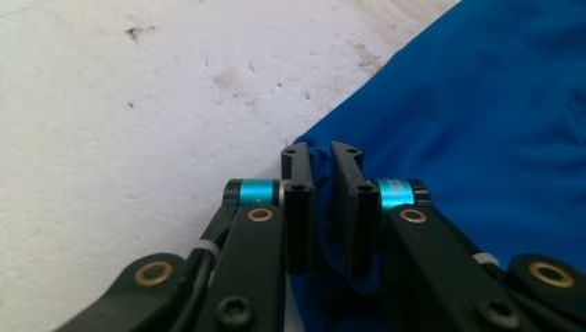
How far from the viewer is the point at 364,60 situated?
15.8cm

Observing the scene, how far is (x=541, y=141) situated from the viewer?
13.9cm

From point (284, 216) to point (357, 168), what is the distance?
30 mm

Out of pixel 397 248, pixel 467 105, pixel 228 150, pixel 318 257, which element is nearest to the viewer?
pixel 397 248

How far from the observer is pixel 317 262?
0.090 metres

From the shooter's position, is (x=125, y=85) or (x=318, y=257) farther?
(x=125, y=85)

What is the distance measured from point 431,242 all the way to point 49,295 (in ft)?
0.351

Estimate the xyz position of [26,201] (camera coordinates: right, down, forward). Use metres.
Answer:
(-0.089, 0.012, 0.100)

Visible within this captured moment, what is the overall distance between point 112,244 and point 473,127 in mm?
155

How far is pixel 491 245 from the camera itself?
10.1 centimetres

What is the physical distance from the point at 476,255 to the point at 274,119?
3.59 inches

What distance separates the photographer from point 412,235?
0.064m

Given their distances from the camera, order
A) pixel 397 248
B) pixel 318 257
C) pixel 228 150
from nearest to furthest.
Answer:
pixel 397 248
pixel 318 257
pixel 228 150

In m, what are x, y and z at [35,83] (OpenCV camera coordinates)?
(-0.105, -0.034, 0.122)

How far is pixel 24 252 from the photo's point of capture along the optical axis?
0.093 metres

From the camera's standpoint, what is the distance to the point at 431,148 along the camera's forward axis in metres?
0.124

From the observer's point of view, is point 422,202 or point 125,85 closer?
point 422,202

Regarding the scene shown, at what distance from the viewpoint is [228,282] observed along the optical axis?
52 millimetres

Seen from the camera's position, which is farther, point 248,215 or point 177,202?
point 177,202

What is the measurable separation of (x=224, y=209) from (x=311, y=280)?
0.033m

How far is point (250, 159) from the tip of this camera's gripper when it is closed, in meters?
0.028

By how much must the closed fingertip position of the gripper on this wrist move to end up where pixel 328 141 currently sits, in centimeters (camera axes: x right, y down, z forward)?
(0.4, -1.1, 0.4)

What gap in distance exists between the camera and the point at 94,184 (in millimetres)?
106

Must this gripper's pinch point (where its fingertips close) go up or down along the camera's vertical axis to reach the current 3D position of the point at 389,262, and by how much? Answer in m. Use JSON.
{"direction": "down", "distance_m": 0.022}

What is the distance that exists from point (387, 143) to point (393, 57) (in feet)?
0.207

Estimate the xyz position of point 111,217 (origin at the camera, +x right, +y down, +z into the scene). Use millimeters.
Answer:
(-62, 18, 101)

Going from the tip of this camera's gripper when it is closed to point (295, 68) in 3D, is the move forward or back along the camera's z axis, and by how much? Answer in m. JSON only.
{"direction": "forward", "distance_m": 0.036}
